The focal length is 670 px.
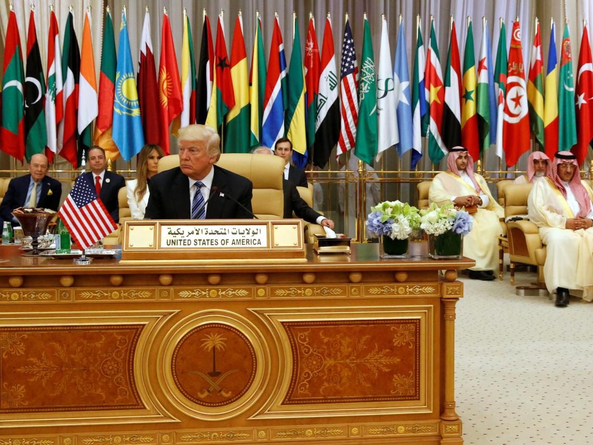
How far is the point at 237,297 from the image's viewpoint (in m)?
2.50

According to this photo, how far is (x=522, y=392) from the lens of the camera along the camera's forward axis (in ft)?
10.9

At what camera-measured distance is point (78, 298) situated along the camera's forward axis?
2447 millimetres

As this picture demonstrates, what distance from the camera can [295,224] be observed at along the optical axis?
101 inches

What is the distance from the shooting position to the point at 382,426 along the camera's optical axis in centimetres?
255

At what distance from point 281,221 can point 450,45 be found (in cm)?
627

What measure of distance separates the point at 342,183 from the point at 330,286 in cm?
659

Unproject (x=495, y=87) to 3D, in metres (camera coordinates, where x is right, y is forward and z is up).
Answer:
(2.44, 8.20, 1.65)

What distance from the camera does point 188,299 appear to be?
249cm

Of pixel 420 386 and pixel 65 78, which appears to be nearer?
pixel 420 386

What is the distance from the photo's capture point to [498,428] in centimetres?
284

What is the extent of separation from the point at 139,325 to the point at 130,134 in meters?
5.53

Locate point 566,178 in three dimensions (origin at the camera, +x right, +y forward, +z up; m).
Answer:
(2.54, 6.27, 0.41)

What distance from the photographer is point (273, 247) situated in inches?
98.7

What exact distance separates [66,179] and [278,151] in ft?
10.1

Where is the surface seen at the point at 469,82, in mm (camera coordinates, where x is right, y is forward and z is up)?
(2105, 8123, 1703)

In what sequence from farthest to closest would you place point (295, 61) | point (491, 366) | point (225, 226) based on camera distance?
point (295, 61)
point (491, 366)
point (225, 226)

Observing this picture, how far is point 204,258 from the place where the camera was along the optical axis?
249 centimetres

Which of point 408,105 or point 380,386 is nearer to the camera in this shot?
point 380,386

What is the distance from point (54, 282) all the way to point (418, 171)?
6.83 m

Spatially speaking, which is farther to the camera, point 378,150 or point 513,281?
point 378,150

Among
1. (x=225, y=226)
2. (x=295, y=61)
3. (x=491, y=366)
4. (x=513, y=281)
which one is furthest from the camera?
(x=295, y=61)

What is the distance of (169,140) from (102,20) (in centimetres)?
177
